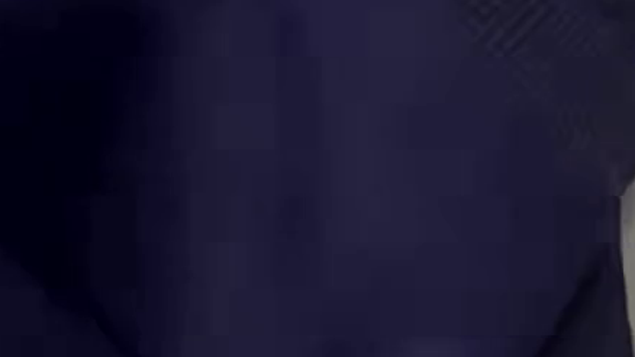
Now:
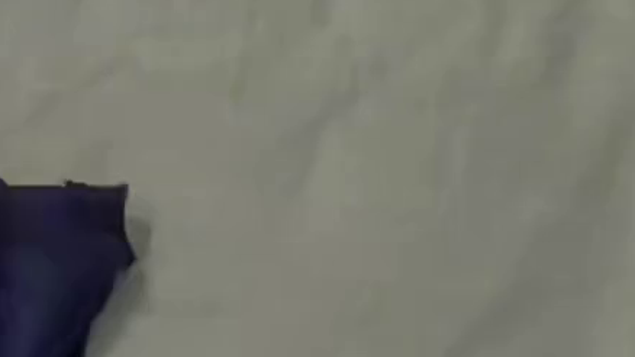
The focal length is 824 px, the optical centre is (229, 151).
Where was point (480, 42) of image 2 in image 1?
out of view
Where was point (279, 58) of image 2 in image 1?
out of view
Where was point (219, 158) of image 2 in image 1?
out of view
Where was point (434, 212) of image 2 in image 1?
out of view
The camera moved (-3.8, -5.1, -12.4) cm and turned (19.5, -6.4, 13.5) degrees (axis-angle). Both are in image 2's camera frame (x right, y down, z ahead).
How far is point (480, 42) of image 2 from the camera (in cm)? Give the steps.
In image 1: out of view, so can't triangulate
Estimated depth ≈ 37.5 cm
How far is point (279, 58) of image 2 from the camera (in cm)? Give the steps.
In image 1: out of view, so can't triangulate
Estimated depth ≈ 38.1 cm
